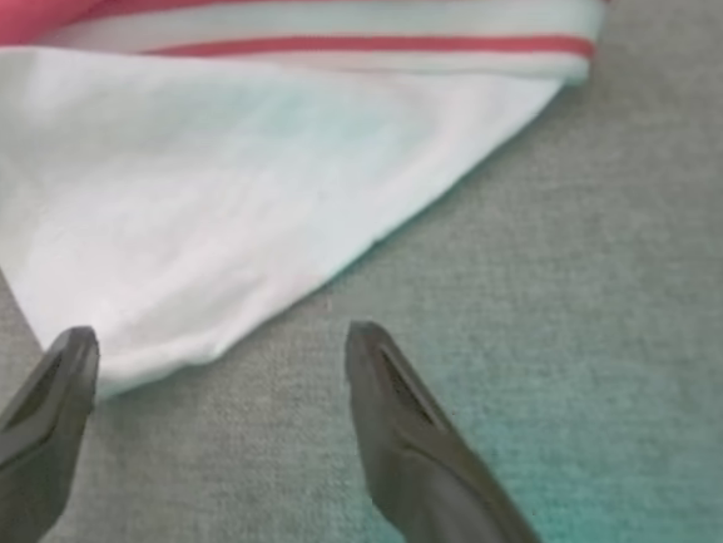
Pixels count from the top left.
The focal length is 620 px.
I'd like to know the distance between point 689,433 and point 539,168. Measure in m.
0.058
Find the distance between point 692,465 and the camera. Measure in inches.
4.2
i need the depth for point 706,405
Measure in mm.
111
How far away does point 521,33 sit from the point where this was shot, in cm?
14.4
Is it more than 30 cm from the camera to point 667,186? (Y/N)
N
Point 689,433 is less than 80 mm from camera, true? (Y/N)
N
